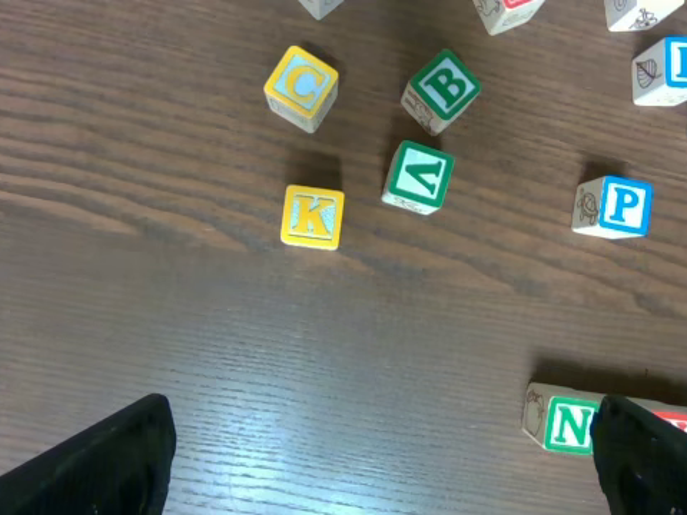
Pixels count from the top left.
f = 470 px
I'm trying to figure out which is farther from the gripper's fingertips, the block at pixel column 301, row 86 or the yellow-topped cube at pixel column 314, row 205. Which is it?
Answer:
the block
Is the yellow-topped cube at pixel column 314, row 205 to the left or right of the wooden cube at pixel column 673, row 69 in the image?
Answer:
left
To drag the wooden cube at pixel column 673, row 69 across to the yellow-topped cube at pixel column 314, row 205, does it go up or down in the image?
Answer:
down
